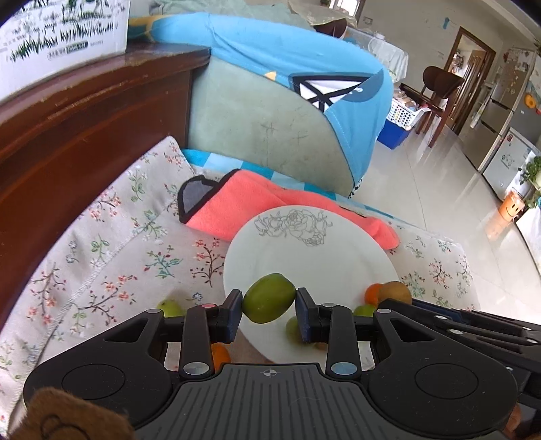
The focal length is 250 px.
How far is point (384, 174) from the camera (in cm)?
127.1
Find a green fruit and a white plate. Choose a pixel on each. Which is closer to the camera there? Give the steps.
Green fruit: pixel (271, 295), depth ≈ 13.6 cm
White plate: pixel (316, 248), depth ≈ 29.4 cm
Depths: 13.6 < 29.4
Closer: green fruit
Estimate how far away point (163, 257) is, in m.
0.253
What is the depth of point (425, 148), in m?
1.955
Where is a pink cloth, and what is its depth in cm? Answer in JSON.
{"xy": [247, 194], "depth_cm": 30.3}
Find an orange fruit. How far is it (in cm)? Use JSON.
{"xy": [371, 295], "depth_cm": 24.5}
